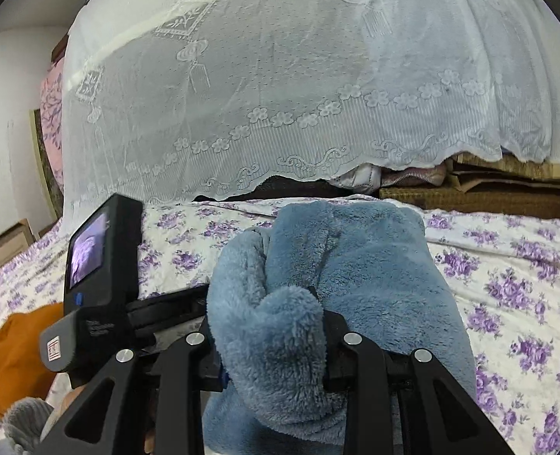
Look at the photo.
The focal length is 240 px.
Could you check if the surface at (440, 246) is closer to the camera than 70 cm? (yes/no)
yes

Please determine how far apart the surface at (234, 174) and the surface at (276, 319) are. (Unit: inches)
23 in

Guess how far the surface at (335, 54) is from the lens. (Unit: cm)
41 cm

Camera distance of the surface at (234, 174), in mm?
601 mm

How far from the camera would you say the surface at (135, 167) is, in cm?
64 cm

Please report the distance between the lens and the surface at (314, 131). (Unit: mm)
505 mm

